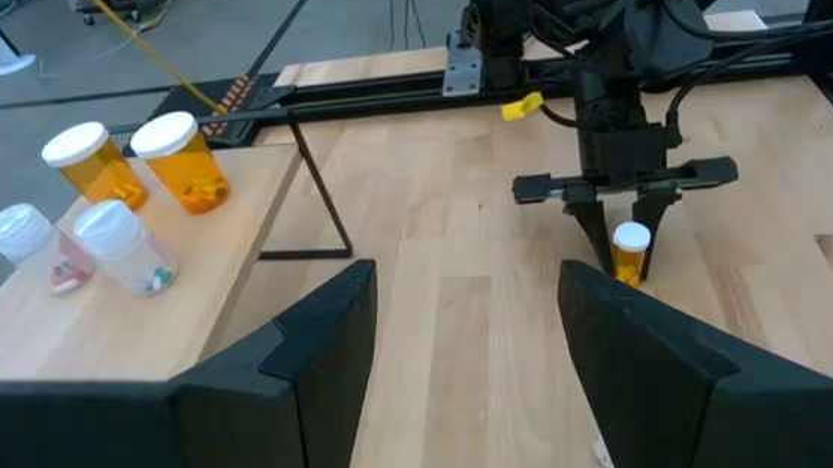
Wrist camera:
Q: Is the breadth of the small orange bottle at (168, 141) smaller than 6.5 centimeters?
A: yes
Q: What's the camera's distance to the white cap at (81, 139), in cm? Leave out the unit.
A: 35.4
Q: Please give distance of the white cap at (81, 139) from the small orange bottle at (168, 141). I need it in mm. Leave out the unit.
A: 82
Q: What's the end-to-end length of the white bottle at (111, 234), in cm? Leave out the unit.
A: 6.6
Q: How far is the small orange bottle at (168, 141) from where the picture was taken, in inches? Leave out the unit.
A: 13.0
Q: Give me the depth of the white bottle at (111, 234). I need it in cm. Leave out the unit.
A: 28.3
